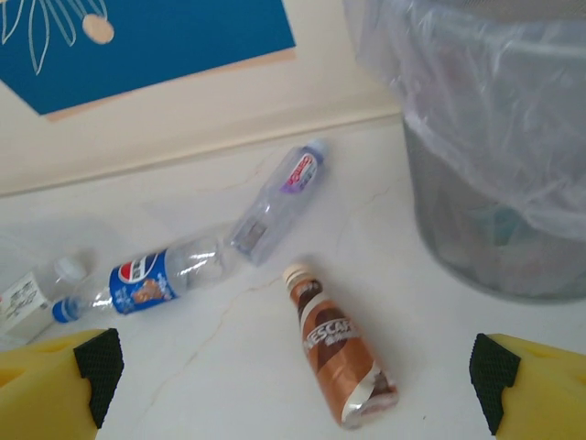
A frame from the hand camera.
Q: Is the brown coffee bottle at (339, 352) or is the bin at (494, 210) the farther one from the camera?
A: the brown coffee bottle
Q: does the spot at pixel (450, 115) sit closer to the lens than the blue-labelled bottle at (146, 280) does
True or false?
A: true
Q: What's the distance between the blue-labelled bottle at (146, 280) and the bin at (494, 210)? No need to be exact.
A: 358 millimeters
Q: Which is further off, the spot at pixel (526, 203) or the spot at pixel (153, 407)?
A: the spot at pixel (153, 407)
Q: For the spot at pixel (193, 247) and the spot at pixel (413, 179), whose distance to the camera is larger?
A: the spot at pixel (193, 247)
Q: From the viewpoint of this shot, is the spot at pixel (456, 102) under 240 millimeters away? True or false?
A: true
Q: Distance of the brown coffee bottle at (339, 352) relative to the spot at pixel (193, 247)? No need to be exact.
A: 212 millimeters
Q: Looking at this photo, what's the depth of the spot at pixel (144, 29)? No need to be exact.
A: 433 millimeters
